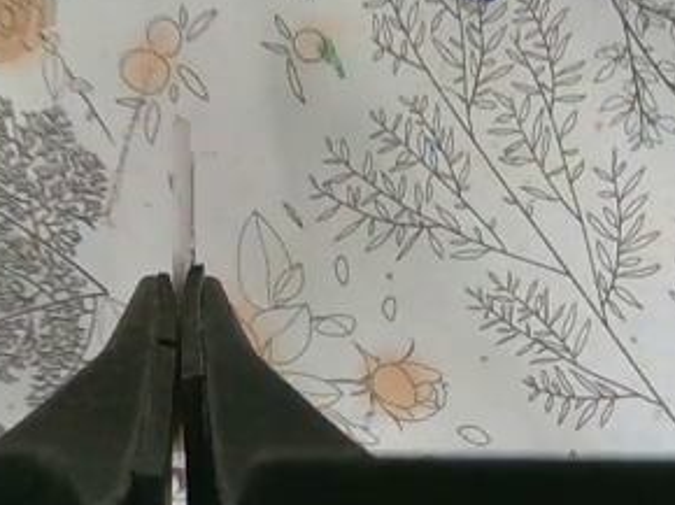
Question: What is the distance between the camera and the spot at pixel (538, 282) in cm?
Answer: roughly 23.8 cm

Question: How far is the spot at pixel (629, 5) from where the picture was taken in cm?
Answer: roughly 22.3 cm

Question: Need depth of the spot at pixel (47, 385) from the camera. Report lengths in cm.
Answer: roughly 24.5 cm

